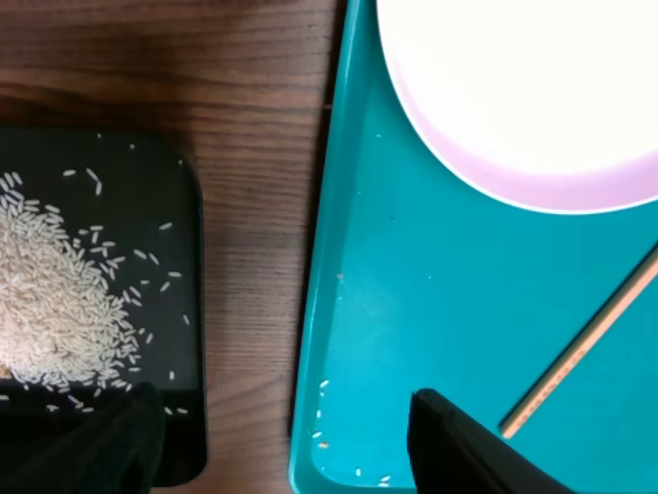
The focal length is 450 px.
### Is the teal tray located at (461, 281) less than 4 inches away from the gripper tips or not?
nope

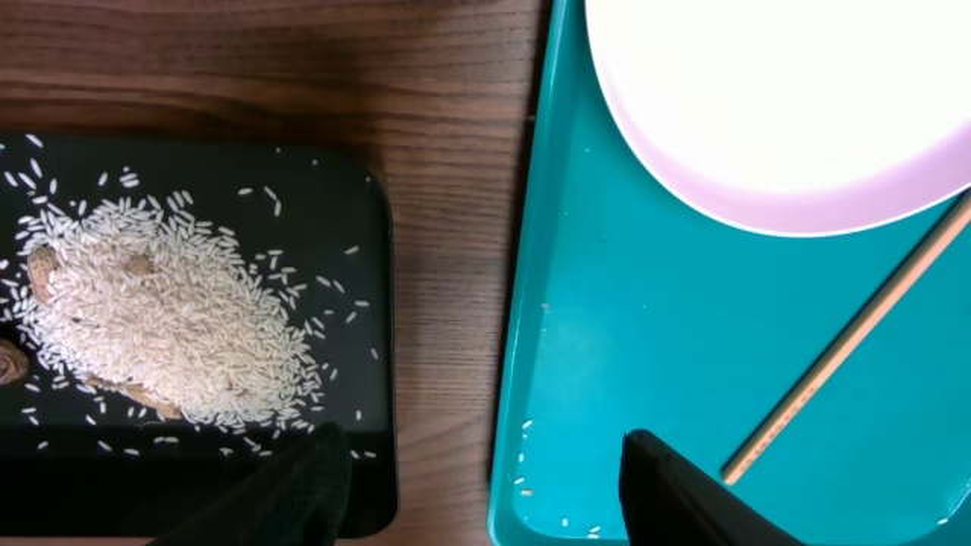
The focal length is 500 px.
### Is the teal tray located at (678, 311) less than 3.1 inches away from the gripper tips or not?
nope

